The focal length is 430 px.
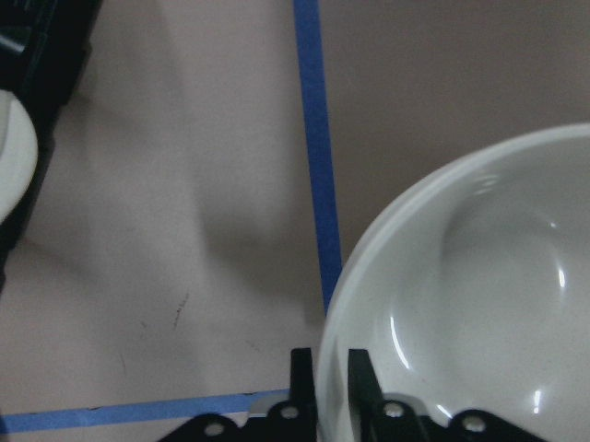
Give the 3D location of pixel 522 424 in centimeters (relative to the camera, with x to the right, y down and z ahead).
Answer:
(9.8, 8.8, 18.6)

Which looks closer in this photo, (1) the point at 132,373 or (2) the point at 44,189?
(2) the point at 44,189

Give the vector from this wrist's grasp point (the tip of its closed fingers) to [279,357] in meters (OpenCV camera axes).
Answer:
(-0.021, 0.006, 0.041)

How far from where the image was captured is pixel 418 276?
0.595 feet

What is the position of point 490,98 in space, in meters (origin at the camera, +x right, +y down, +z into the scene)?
(0.081, -0.052, 0.178)

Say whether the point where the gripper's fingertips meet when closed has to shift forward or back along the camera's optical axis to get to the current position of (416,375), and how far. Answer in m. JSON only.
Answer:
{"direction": "forward", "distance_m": 0.025}

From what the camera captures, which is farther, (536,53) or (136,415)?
(136,415)

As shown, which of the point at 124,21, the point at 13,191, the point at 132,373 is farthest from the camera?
the point at 132,373

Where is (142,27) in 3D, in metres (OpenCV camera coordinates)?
(-0.061, -0.077, 0.168)

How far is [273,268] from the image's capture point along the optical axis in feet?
0.628

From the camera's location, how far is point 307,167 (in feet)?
0.597

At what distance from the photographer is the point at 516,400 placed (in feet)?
0.616

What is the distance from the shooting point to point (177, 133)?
0.582 feet

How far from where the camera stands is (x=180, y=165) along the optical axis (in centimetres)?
18.0

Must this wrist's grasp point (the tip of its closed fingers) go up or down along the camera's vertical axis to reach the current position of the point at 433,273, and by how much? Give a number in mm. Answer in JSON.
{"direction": "up", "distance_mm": 36}

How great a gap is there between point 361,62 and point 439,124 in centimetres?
4.2

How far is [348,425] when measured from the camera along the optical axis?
0.107 metres

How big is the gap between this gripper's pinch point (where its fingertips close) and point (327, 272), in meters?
0.047

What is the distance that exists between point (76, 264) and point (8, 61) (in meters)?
0.086

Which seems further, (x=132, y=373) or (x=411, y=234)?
(x=132, y=373)

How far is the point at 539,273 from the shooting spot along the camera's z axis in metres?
0.182

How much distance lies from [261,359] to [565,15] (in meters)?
0.197

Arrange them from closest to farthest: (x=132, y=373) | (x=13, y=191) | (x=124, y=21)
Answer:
(x=13, y=191)
(x=124, y=21)
(x=132, y=373)

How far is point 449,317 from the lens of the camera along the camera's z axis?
0.608ft

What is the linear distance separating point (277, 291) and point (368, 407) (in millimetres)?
88

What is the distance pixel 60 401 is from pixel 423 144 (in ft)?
0.674

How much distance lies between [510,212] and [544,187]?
1.6 centimetres
